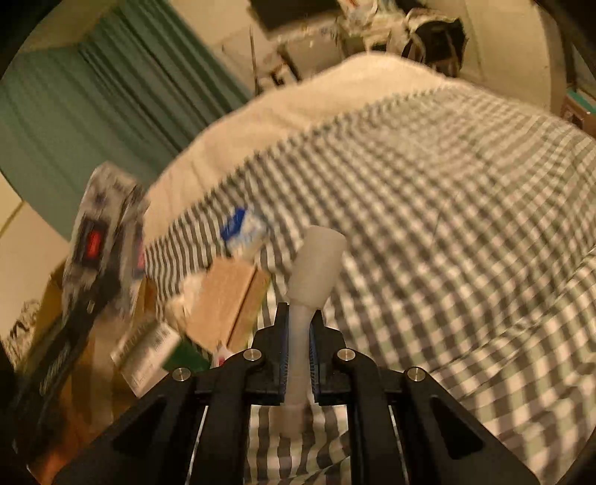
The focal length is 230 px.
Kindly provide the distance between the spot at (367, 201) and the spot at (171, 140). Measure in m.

Roughly 2.388 m.

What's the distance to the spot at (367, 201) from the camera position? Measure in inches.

Roughly 9.0 in.

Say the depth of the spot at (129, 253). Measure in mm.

Roughly 146 mm.

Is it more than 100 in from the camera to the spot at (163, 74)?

No.

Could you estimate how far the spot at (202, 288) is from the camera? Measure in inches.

Roughly 9.7 in.

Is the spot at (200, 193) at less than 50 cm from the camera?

Yes.

